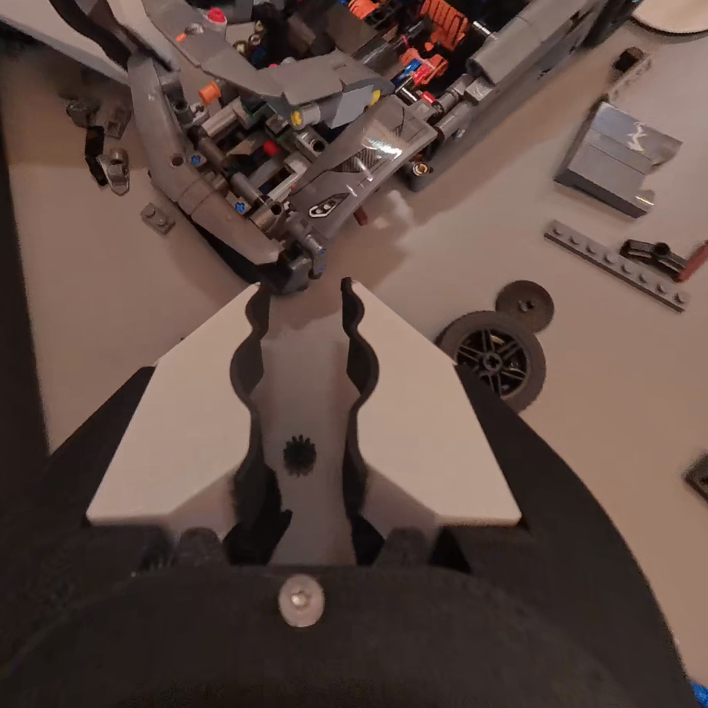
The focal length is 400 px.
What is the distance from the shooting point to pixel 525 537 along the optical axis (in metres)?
0.067

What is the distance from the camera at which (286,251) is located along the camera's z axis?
0.490ft

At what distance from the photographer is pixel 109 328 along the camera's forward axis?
0.170m

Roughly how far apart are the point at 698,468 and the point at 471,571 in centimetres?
16.4

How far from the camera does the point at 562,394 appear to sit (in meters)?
0.182

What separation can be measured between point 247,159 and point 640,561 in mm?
219

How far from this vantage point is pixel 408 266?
185 mm

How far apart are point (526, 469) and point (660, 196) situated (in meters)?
0.188

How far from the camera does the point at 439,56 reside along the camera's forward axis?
162 mm

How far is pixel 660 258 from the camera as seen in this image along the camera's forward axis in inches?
7.32

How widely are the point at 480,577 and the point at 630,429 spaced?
0.153 m

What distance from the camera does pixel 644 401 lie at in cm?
18.4

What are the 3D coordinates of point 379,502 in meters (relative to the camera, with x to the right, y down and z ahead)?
(0.003, 0.025, 0.074)

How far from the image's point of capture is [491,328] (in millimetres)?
169

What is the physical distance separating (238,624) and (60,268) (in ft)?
0.630

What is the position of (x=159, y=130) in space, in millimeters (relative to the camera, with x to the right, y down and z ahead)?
(-79, -90, 144)

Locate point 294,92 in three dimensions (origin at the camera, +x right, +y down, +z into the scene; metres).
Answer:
(-0.020, -0.085, 0.120)
